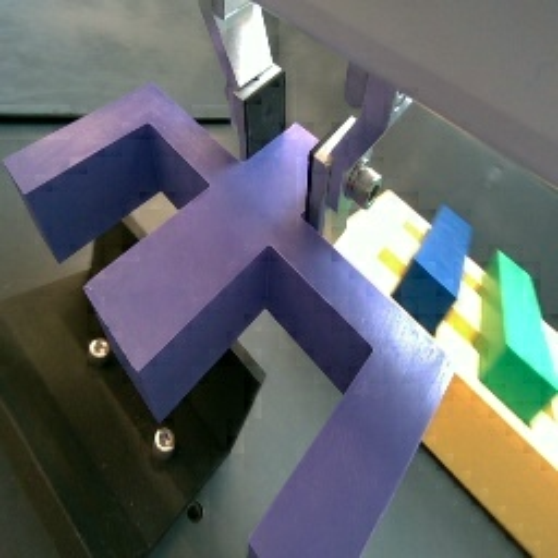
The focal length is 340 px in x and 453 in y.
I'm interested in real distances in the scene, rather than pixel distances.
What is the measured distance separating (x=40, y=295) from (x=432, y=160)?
481 millimetres

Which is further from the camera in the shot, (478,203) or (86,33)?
(478,203)

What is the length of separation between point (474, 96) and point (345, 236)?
0.224 metres

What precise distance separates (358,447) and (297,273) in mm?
44

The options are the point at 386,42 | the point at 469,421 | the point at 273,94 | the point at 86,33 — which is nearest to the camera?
the point at 386,42

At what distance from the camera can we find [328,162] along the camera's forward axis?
109 millimetres

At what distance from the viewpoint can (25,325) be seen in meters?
0.166

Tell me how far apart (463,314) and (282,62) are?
426 millimetres

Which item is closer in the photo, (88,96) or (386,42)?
(386,42)

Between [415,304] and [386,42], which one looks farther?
[415,304]

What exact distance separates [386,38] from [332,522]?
0.261ft

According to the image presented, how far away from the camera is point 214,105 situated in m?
0.463

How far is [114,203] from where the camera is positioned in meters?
0.150

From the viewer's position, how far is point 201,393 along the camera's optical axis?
0.173 m

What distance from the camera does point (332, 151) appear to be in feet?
0.358

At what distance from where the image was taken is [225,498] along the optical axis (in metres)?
0.166

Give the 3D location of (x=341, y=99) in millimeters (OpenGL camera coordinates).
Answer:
(105, 208, -523)

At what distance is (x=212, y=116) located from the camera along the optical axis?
0.457 meters

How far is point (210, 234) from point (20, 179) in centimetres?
7.3

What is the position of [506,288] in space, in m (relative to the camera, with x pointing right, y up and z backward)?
(0.209, -0.007, -0.301)

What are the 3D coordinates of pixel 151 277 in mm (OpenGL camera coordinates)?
(-38, 0, -105)

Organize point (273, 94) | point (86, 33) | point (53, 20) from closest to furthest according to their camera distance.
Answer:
point (273, 94) < point (53, 20) < point (86, 33)

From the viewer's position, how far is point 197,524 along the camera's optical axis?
15.3 centimetres
